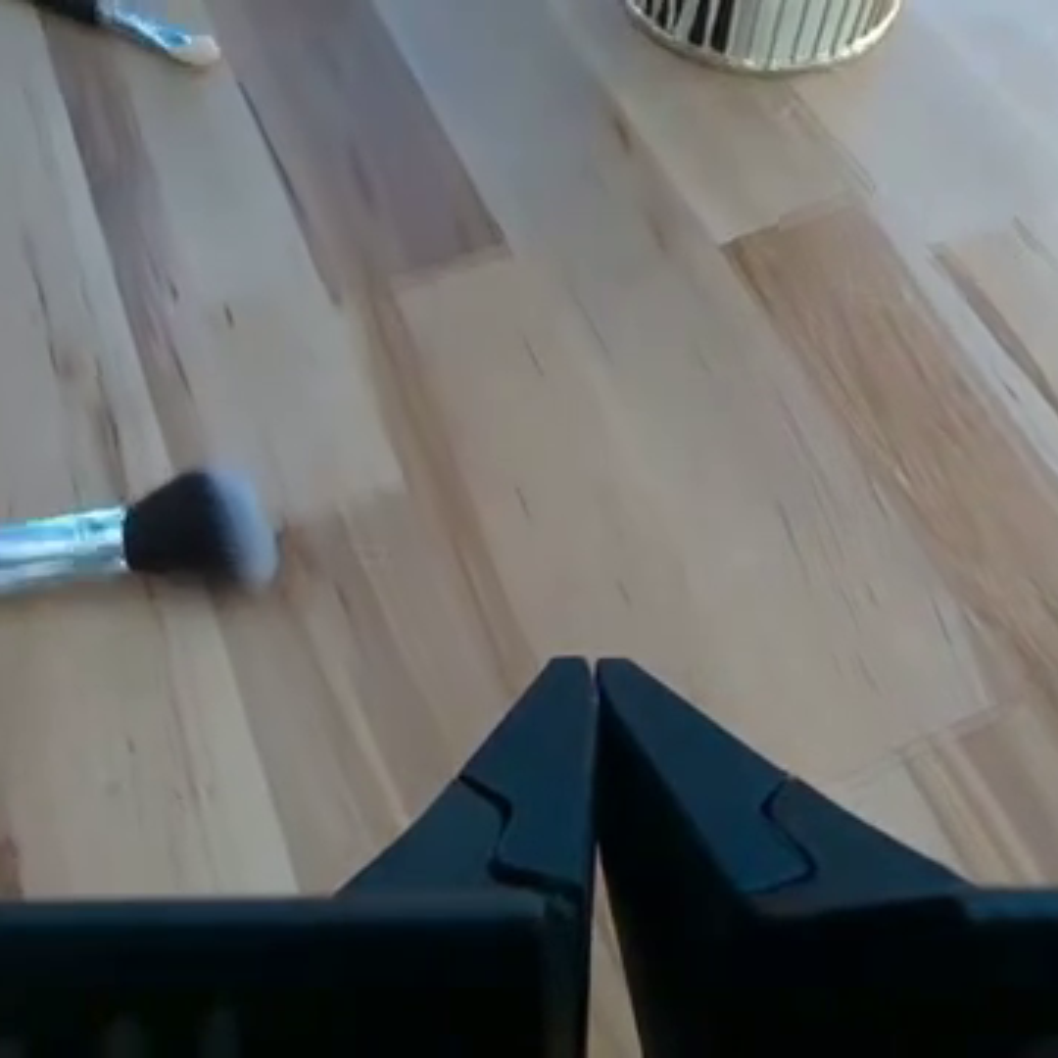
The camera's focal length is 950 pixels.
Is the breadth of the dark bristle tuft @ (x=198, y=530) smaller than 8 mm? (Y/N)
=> N
